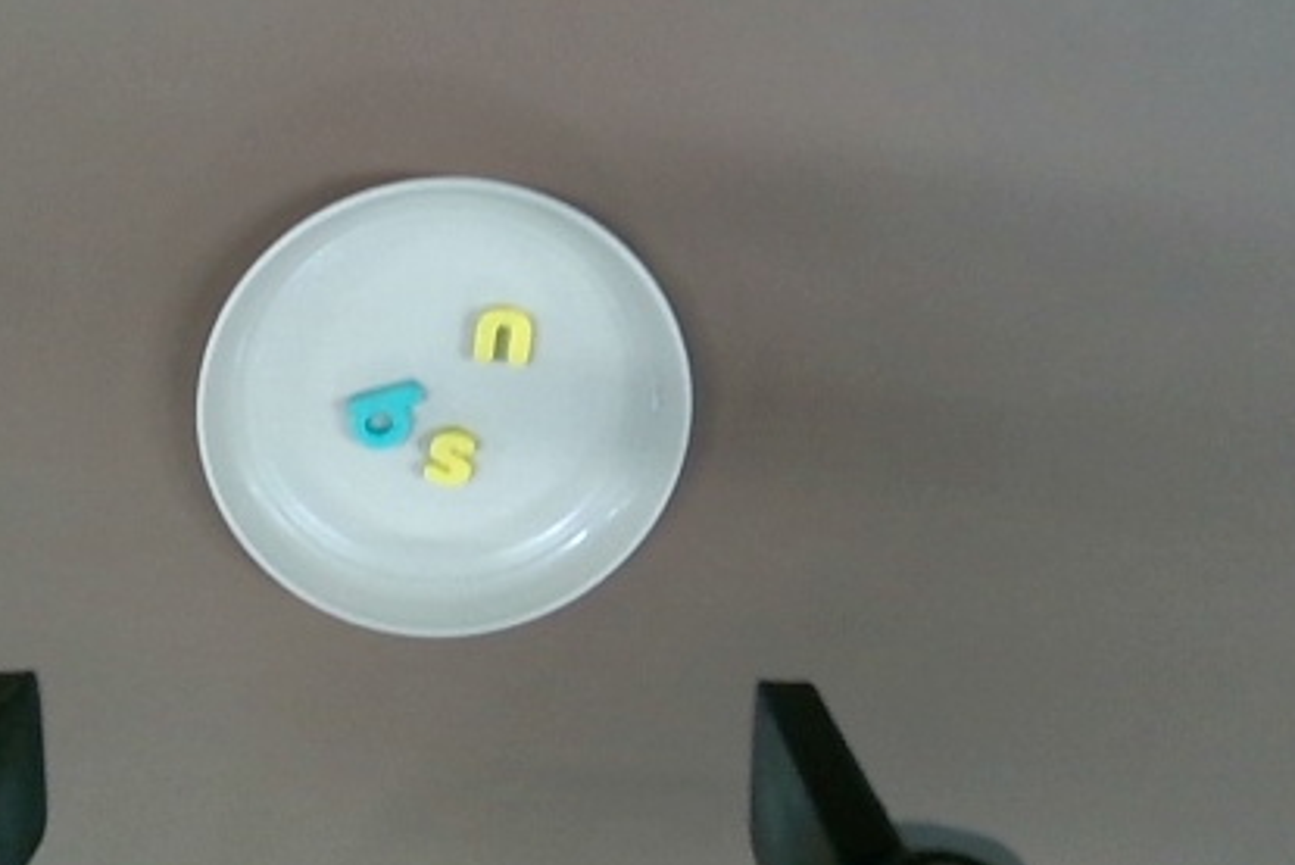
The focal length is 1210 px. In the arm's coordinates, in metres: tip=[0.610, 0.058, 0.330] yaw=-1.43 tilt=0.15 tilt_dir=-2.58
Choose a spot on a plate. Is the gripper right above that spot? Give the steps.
Plate: at (441, 395)
Where the gripper would land: (400, 213)
Offset right in the picture ≈ 0.015 m
Offset up in the picture ≈ -0.079 m
Picture right, in the arm's axes = (cos(yaw), sin(yaw)) = (cos(-1.43), sin(-1.43)) = (0.140, -0.990)
Picture up, in the arm's axes = (-sin(yaw), cos(yaw)) = (0.990, 0.140)
Move = offset right * picture right + offset up * picture up = 0.015 * (0.140, -0.990) + (-0.079) * (0.990, 0.140) = (-0.076, -0.026) m
Goal = tip + move = (0.610, 0.058) + (-0.076, -0.026) = (0.534, 0.032) m
Length of the move = sqrt((-0.076)^2 + (-0.026)^2) = 0.080 m
Lined up (within 0.02 m)? 0.080 >= 0.02, so no
